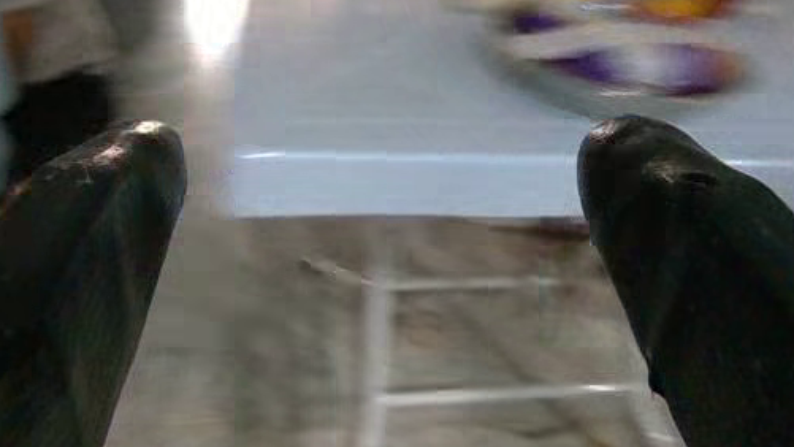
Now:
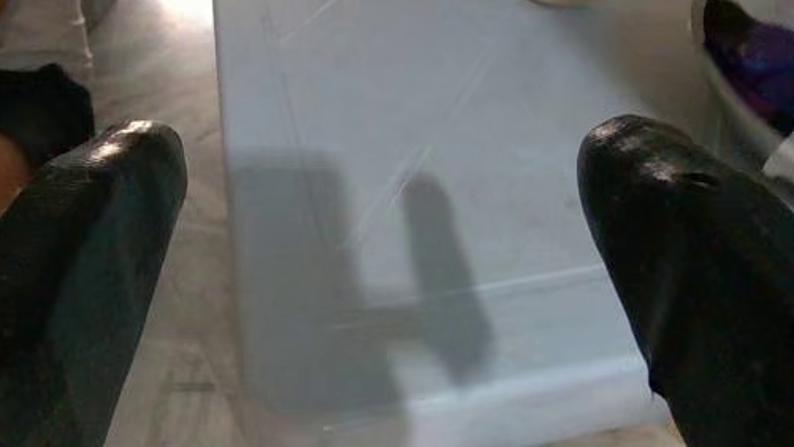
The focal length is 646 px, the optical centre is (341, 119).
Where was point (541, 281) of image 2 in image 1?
[382, 160]
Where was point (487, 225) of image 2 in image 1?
[363, 133]
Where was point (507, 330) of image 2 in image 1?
[351, 177]
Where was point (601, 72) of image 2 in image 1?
[484, 67]
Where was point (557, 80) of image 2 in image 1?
[451, 69]
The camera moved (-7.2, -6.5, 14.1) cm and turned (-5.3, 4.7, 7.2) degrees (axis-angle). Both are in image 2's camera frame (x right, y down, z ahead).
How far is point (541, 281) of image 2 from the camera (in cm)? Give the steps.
In image 1: (382, 160)
Lens distortion: small
With the camera's turn undone = (382, 160) rotated by (5.3, -4.7, -7.2) degrees = (330, 98)
Disparity in x = 330 - 541 = -211 px
Pixels from centre = 330 - 341 = -11 px
Depth = (focal length * move right - pixels from centre * move ahead) / disparity = (646 * (-7.2) - (-11) * 14.1) / (-211) = (-4651.2 - (-155.1)) / (-211) = -4496.1 / (-211) = 21.3 cm
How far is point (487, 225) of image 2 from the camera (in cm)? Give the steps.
In image 1: (363, 133)
Lens distortion: small
With the camera's turn undone = (363, 133) rotated by (5.3, -4.7, -7.2) degrees = (308, 74)
Disparity in x = 308 - 487 = -179 px
Pixels from centre = 308 - 341 = -33 px
Depth = (focal length * move right - pixels from centre * move ahead) / disparity = (646 * (-7.2) - (-33) * 14.1) / (-179) = (-4651.2 - (-465.3)) / (-179) = -4185.9 / (-179) = 23.4 cm
